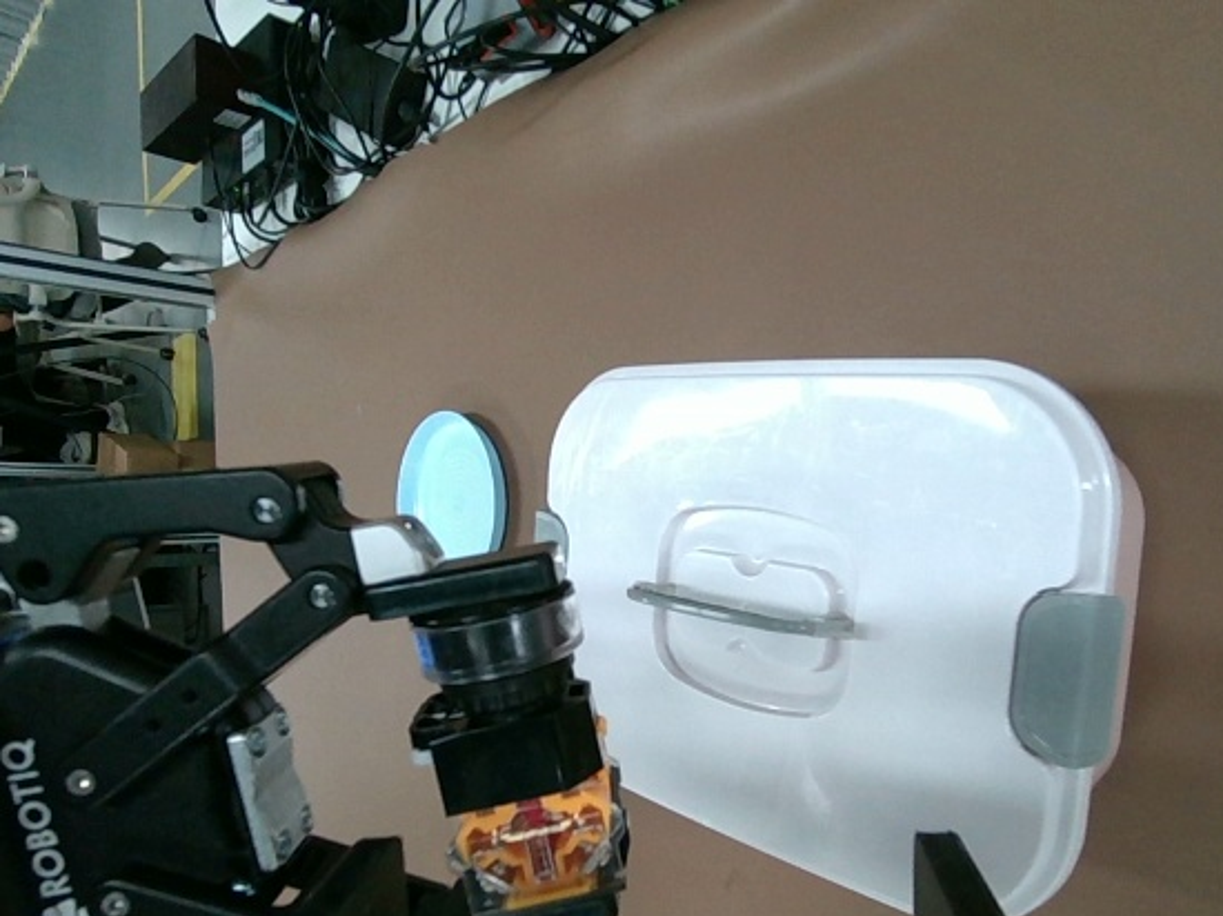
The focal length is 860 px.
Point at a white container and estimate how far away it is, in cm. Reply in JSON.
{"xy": [852, 576], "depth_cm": 38.2}
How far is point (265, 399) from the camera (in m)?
1.186
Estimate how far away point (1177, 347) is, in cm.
43.3
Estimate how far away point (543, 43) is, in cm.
74.3
